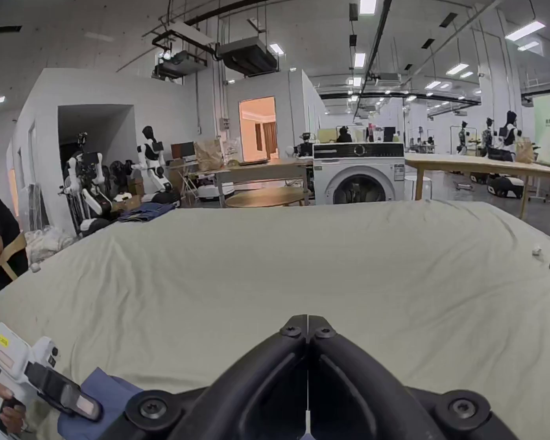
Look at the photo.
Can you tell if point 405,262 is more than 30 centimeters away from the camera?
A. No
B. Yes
B. Yes
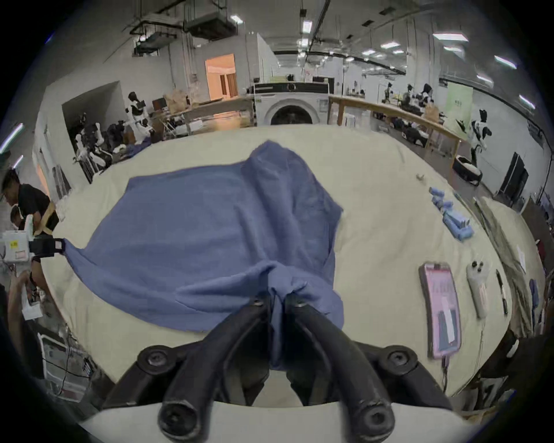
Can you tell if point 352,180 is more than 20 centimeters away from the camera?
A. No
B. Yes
B. Yes
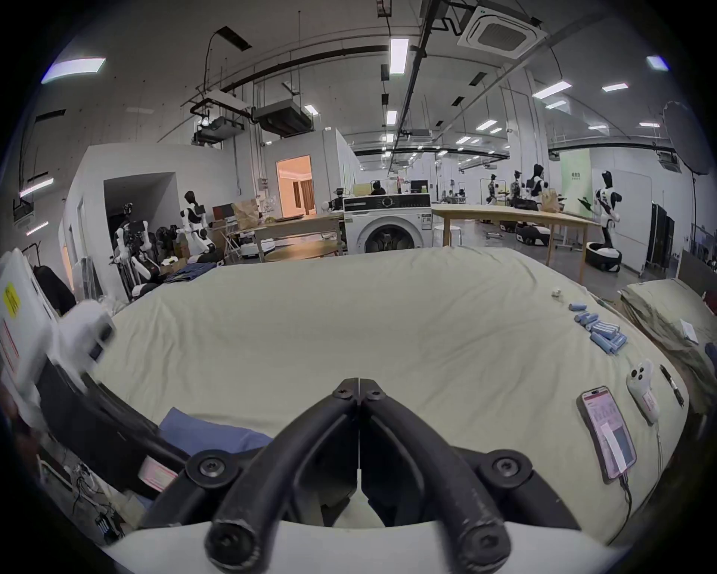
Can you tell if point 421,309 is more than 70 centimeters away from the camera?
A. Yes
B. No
B. No
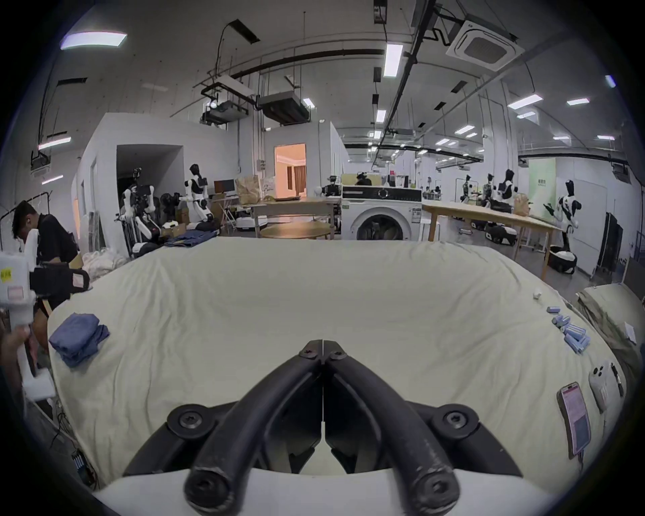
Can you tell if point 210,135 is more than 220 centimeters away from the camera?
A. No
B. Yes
B. Yes
